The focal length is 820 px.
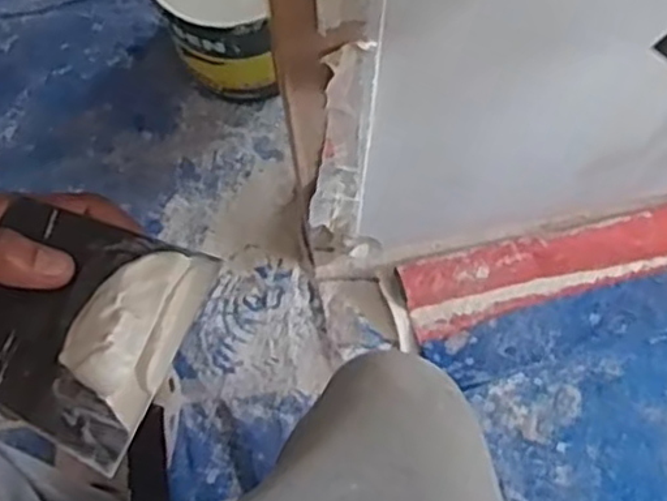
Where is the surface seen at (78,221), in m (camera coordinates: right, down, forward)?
(-0.115, -0.014, 0.370)

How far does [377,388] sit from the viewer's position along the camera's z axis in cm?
60.9

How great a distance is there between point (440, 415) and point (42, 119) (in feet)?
1.960

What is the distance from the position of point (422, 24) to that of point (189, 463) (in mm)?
650

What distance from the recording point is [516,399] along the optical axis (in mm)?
890

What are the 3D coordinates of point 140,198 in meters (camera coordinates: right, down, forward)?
(-0.220, -0.060, 0.932)

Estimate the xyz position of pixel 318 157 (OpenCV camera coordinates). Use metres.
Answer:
(-0.009, -0.058, 0.504)

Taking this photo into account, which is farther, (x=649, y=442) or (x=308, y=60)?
(x=649, y=442)

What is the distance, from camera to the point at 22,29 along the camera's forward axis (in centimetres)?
95.5

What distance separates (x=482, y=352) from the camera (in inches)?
34.75

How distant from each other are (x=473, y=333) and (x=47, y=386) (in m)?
0.613

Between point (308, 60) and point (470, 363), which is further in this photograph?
point (470, 363)

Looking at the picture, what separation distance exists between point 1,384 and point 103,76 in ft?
2.209

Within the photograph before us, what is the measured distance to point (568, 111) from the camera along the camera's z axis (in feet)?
1.718

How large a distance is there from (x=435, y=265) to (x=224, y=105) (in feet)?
0.999

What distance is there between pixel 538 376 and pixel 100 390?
0.631 meters

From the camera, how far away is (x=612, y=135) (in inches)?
24.75

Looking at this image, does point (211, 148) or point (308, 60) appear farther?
point (211, 148)

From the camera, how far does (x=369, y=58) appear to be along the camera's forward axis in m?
0.372

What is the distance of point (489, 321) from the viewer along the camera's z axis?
0.898 m

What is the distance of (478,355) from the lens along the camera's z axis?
0.881m
